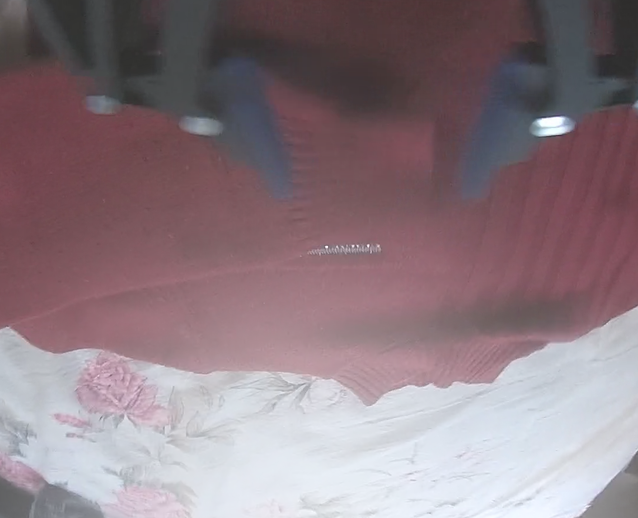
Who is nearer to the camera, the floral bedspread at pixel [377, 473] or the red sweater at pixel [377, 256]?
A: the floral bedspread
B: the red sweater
B: the red sweater
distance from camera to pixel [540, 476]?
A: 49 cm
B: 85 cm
A: 49 cm
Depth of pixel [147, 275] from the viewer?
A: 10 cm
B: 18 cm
B: 18 cm
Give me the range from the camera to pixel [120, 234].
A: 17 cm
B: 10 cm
A: 17 cm
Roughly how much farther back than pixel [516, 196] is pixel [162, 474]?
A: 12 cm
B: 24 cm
A: 12 cm
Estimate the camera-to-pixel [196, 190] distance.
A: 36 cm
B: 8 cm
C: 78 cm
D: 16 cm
D: 16 cm
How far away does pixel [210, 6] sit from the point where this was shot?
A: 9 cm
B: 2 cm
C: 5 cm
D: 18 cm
C: 5 cm
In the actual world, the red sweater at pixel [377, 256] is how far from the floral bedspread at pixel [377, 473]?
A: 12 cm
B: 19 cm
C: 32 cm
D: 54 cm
C: 32 cm
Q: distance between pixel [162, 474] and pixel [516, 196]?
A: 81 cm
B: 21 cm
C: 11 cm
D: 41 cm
D: 41 cm
